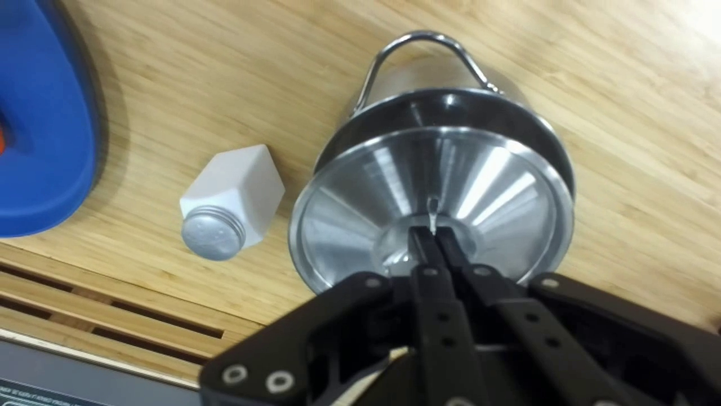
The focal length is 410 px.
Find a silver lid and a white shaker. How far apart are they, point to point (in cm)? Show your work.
Silver lid: pixel (214, 234), depth ≈ 20.5 cm
White shaker: pixel (231, 198), depth ≈ 20.6 cm
Difference in the image plane ≈ 2.0 cm
Depth difference = 20.6 - 20.5 = 0.1 cm
Distance = √(difference in the image plane² + depth difference²) = √(2.0² + 0.1²) = 2.0 cm
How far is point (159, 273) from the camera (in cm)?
33.9
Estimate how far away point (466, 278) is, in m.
0.126
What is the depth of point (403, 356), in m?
0.096
